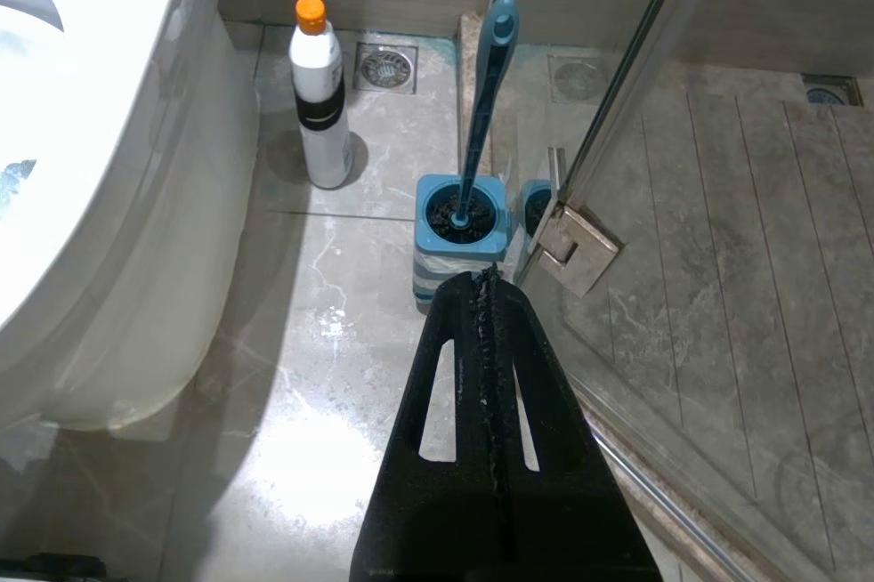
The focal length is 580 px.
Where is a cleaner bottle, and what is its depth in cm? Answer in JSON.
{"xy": [314, 47], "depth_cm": 63.4}
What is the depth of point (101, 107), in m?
0.380
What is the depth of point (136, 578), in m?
0.637
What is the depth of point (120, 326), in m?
0.491
